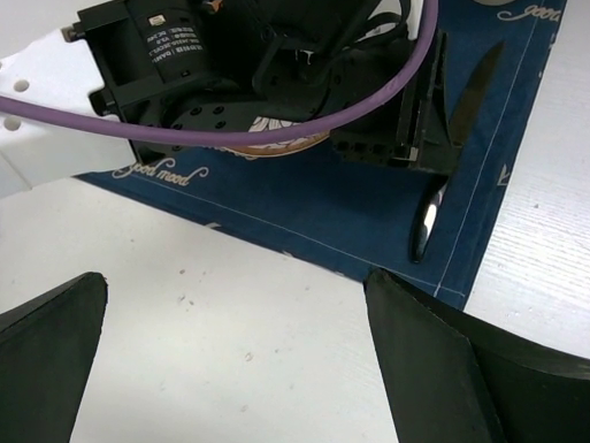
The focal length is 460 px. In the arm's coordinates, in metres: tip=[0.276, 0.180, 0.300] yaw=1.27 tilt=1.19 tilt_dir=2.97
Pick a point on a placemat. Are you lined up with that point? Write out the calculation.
Placemat: at (323, 211)
Spot straight below the gripper: (345, 328)
Gap right in the picture ≈ -0.012 m
Gap up in the picture ≈ 0.106 m
Picture right, in the arm's axes = (cos(yaw), sin(yaw)) = (cos(1.27), sin(1.27)) = (0.296, 0.955)
Picture up, in the arm's axes = (-sin(yaw), cos(yaw)) = (-0.955, 0.296)
Move = gap right × picture right + gap up × picture up = -0.012 × (0.296, 0.955) + 0.106 × (-0.955, 0.296) = (-0.105, 0.020) m
Target = tip + move = (0.276, 0.180) + (-0.105, 0.020) = (0.171, 0.200) m
Distance to move = √((-0.105)² + 0.020²) = 0.107 m
Lined up (within 0.02 m)? 0.107 ≥ 0.02, so no
